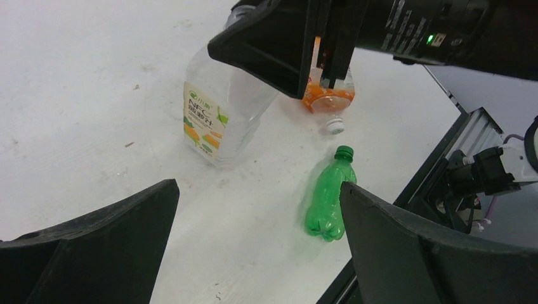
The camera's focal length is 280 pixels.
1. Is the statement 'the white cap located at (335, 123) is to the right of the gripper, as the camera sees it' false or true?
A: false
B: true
B: true
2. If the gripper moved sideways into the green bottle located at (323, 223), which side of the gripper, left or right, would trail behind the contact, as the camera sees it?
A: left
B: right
A: left
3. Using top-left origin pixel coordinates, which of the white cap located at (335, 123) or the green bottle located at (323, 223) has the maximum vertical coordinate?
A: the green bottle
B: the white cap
A: the green bottle
